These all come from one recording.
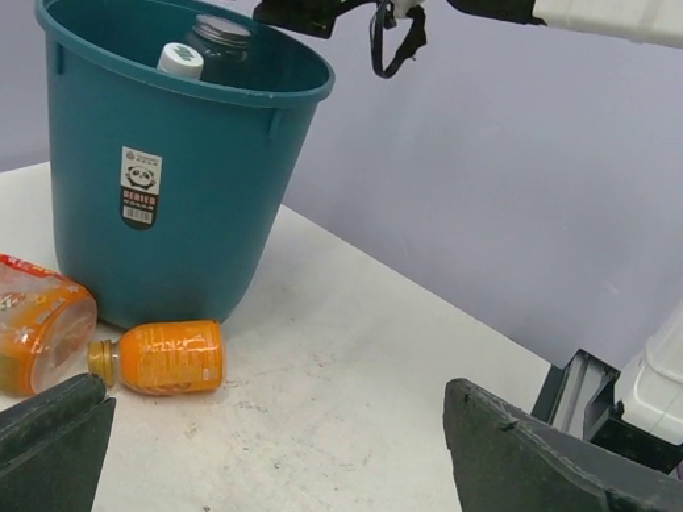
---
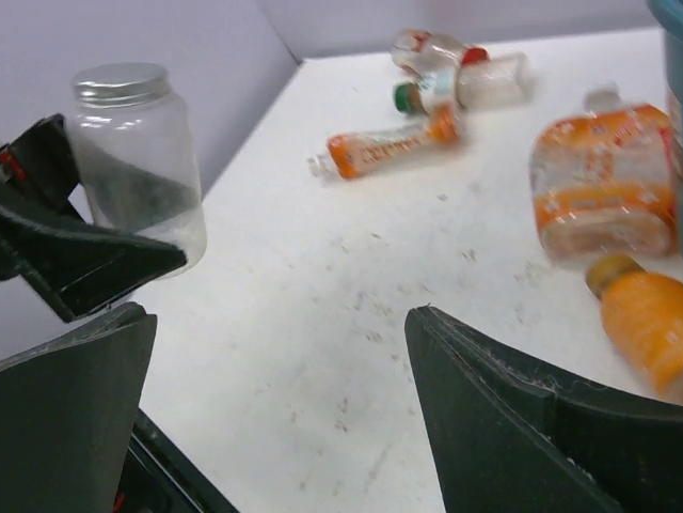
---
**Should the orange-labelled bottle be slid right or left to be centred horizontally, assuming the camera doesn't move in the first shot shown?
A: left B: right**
B

